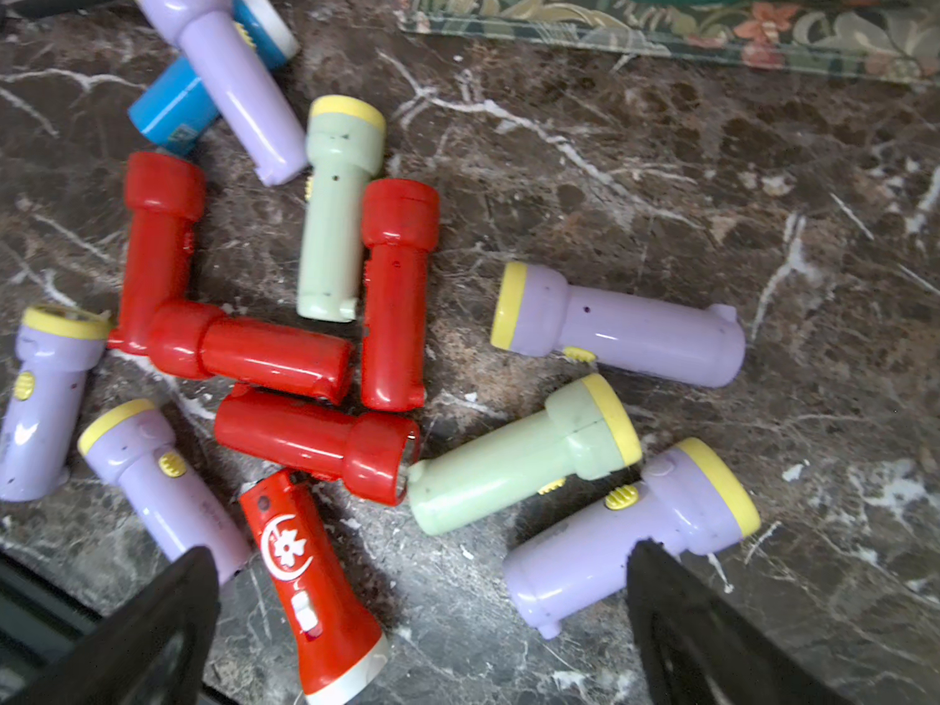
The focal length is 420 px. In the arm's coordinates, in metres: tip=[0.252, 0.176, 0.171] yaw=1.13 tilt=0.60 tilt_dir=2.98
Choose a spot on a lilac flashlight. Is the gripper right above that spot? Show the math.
Lilac flashlight: pixel (690, 509)
Spot straight below the gripper: (468, 460)
Gap right in the picture: about 0.103 m
Gap up in the picture: about -0.015 m
Picture right, in the arm's axes = (cos(yaw), sin(yaw)) = (cos(1.13), sin(1.13)) = (0.427, 0.904)
Picture up, in the arm's axes = (-sin(yaw), cos(yaw)) = (-0.904, 0.427)
Move = gap right * picture right + gap up * picture up = 0.103 * (0.427, 0.904) + (-0.015) * (-0.904, 0.427) = (0.058, 0.087) m
Target = tip + move = (0.252, 0.176) + (0.058, 0.087) = (0.310, 0.263) m
Length of the move = sqrt(0.058^2 + 0.087^2) = 0.105 m
Lined up (within 0.02 m)? 0.105 >= 0.02, so no
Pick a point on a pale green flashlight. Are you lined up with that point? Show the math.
Pale green flashlight: pixel (578, 438)
Spot straight below the gripper: (468, 460)
Gap right in the picture: about 0.054 m
Gap up in the picture: about 0.014 m
Picture right, in the arm's axes = (cos(yaw), sin(yaw)) = (cos(1.13), sin(1.13)) = (0.427, 0.904)
Picture up, in the arm's axes = (-sin(yaw), cos(yaw)) = (-0.904, 0.427)
Move = gap right * picture right + gap up * picture up = 0.054 * (0.427, 0.904) + 0.014 * (-0.904, 0.427) = (0.010, 0.055) m
Target = tip + move = (0.252, 0.176) + (0.010, 0.055) = (0.262, 0.231) m
Length of the move = sqrt(0.010^2 + 0.055^2) = 0.056 m
Lined up (within 0.02 m)? 0.056 >= 0.02, so no
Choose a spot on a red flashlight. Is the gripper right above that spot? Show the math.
Red flashlight: pixel (342, 641)
Spot straight below the gripper: (468, 460)
Gap right in the picture: about -0.067 m
Gap up in the picture: about -0.089 m
Picture right, in the arm's axes = (cos(yaw), sin(yaw)) = (cos(1.13), sin(1.13)) = (0.427, 0.904)
Picture up, in the arm's axes = (-sin(yaw), cos(yaw)) = (-0.904, 0.427)
Move = gap right * picture right + gap up * picture up = -0.067 * (0.427, 0.904) + (-0.089) * (-0.904, 0.427) = (0.052, -0.099) m
Target = tip + move = (0.252, 0.176) + (0.052, -0.099) = (0.304, 0.077) m
Length of the move = sqrt(0.052^2 + (-0.099)^2) = 0.112 m
Lined up (within 0.02 m)? 0.112 >= 0.02, so no
